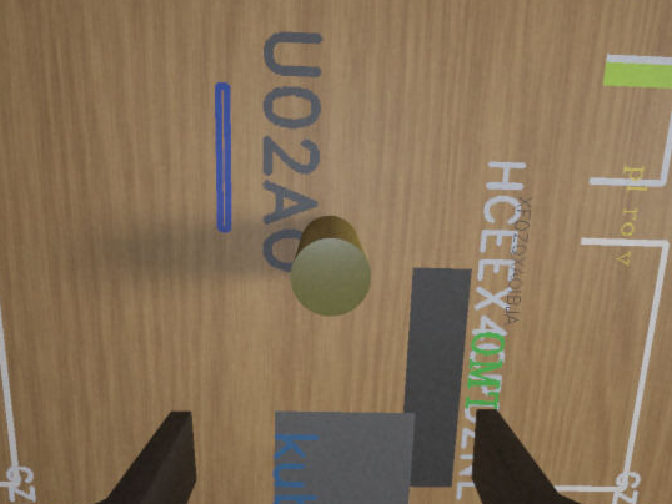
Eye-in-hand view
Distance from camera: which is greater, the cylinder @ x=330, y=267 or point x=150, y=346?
point x=150, y=346
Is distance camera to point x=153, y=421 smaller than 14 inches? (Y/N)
Y
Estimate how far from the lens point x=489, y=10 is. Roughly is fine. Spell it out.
nine inches
